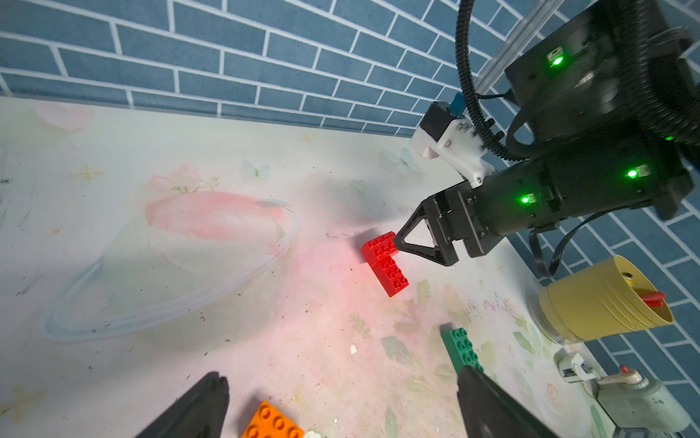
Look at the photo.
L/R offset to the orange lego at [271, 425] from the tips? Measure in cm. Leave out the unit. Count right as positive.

-6.4

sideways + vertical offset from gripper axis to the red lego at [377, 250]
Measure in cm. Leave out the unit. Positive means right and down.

[5.2, 9.3]

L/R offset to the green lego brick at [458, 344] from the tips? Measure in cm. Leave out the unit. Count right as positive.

16.8

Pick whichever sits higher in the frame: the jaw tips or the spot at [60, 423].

The jaw tips.

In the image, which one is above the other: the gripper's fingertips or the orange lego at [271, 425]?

The gripper's fingertips.

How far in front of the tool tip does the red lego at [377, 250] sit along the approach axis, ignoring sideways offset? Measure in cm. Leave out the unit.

24.6

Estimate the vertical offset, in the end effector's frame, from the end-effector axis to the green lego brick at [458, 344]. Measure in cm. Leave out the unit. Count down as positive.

20.4

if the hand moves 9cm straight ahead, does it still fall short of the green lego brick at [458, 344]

Yes.

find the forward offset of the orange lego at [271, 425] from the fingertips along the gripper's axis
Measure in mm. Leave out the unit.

62

